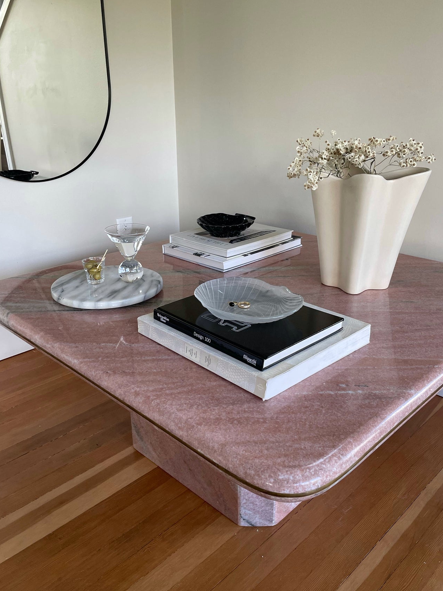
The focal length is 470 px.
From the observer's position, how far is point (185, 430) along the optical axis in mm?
614

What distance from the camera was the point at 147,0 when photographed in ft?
5.96

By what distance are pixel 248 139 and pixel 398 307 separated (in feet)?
3.37

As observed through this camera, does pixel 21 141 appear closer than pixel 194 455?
No

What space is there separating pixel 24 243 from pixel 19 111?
0.46 meters

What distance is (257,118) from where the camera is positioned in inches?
67.4

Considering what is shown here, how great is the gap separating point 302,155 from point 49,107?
107 centimetres

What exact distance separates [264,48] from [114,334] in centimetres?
125

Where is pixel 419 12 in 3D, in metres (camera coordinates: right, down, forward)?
(0.53, -0.76, 1.24)

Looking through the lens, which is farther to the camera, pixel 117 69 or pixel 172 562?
pixel 117 69

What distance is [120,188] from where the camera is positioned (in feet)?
6.39

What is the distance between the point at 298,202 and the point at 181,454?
0.97m

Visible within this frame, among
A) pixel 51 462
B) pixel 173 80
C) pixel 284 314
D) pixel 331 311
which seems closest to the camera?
pixel 284 314

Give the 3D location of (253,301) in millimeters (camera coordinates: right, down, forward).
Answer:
(60, 10, 870)

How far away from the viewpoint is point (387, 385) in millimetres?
695

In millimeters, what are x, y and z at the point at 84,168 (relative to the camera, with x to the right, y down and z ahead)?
(-531, -492, 1813)

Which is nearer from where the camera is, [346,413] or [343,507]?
[346,413]

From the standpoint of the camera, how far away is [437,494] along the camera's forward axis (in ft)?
3.65

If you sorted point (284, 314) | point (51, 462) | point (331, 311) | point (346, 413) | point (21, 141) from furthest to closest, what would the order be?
point (21, 141) > point (51, 462) > point (331, 311) > point (284, 314) > point (346, 413)

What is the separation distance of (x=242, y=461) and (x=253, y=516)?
22.2 inches

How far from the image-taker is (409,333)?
867 millimetres

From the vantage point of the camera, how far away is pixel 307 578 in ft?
3.02

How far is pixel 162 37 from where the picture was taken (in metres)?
1.90
